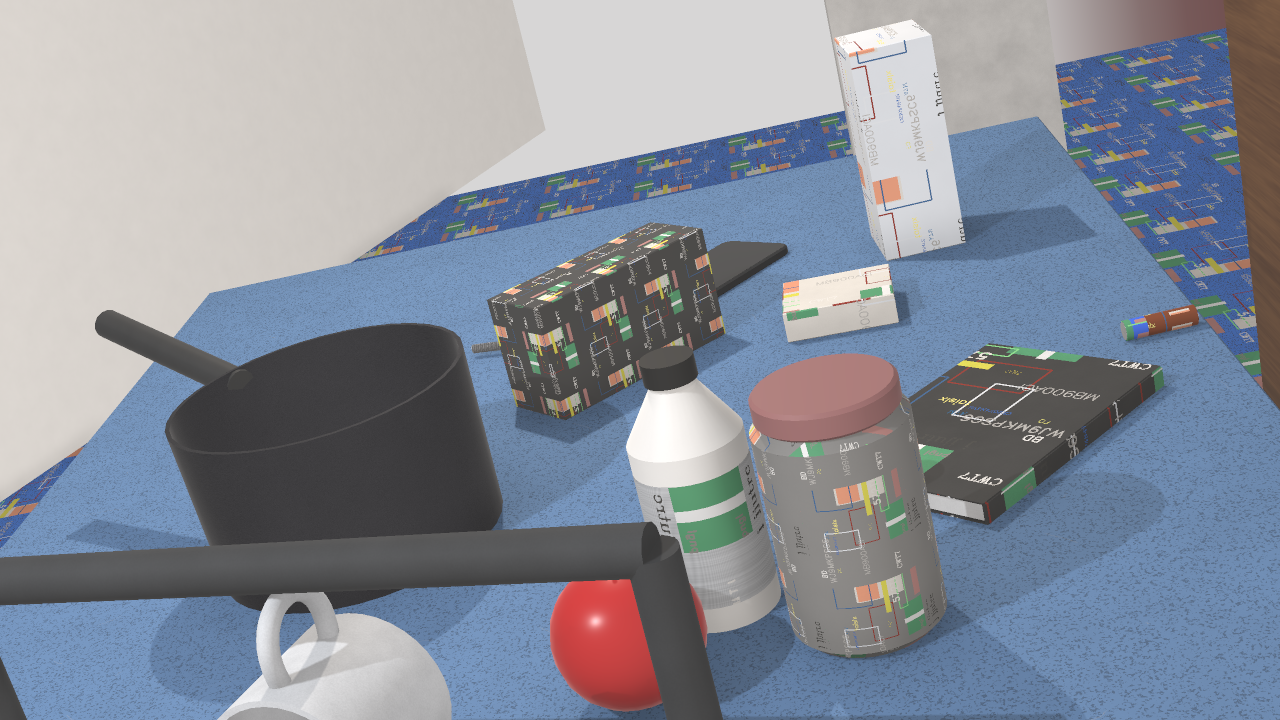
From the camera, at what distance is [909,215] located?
139.0 cm

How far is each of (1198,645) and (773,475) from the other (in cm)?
21.9

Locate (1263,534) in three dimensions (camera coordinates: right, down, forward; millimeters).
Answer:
(329, 92, 877)

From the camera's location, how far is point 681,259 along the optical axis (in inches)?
50.82

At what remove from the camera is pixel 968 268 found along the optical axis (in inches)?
52.90

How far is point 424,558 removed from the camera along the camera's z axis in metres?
0.688

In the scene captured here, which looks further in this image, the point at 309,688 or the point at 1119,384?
the point at 1119,384

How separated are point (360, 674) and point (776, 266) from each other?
0.789 m

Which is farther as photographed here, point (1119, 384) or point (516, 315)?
point (516, 315)

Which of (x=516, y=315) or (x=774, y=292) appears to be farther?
(x=774, y=292)

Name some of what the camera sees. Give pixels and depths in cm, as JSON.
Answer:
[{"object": "jar", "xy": [847, 504], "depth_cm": 81.6}, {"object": "bottle", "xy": [703, 490], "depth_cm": 87.9}]

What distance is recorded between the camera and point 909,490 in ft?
2.719

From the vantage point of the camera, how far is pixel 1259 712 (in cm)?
74.2

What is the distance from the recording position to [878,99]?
4.443 ft

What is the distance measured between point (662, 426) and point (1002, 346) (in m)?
0.362

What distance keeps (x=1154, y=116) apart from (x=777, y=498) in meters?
4.248

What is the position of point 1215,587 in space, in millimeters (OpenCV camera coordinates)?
(291, 115, 841)

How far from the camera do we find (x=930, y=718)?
0.794 m
